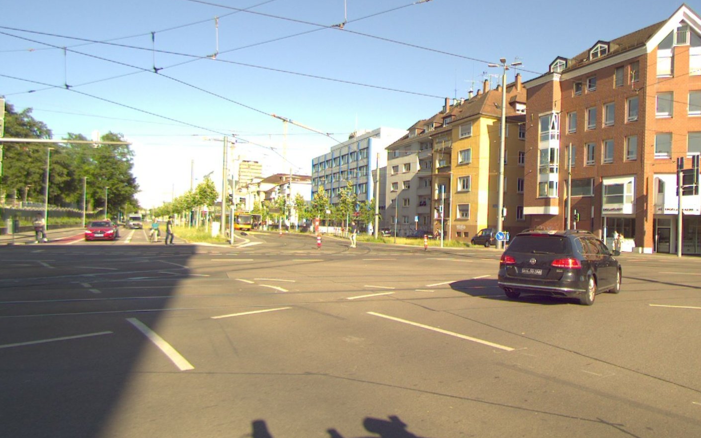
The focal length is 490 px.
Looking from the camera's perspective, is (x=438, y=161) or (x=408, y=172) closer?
(x=438, y=161)

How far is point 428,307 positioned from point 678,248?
42655mm

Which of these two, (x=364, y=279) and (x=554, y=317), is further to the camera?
(x=364, y=279)

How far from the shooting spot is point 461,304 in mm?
8676

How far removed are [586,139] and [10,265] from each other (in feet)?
146

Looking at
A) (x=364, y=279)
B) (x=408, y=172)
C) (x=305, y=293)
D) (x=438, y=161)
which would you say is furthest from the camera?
(x=408, y=172)

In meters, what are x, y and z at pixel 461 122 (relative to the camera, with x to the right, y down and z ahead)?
(14.08, -11.72, 60.92)

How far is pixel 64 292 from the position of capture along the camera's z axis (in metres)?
9.55

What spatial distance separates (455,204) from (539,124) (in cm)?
1453

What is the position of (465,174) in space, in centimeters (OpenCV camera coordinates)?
(1445, -532, 5995)

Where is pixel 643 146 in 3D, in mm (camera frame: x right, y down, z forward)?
(24594, -5866, 38807)

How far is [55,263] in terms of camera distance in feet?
47.6

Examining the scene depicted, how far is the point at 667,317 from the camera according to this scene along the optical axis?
771 cm

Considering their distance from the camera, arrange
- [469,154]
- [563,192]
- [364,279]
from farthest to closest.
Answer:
1. [469,154]
2. [563,192]
3. [364,279]

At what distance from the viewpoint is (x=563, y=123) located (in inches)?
1853

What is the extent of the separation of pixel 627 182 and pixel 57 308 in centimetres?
4285

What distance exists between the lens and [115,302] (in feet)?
27.6

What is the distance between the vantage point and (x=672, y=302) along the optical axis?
9456 mm

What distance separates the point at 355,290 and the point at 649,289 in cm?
759

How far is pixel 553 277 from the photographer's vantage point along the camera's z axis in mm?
8523

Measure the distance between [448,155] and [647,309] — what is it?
6090 centimetres

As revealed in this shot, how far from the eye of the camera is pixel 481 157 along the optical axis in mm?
57836
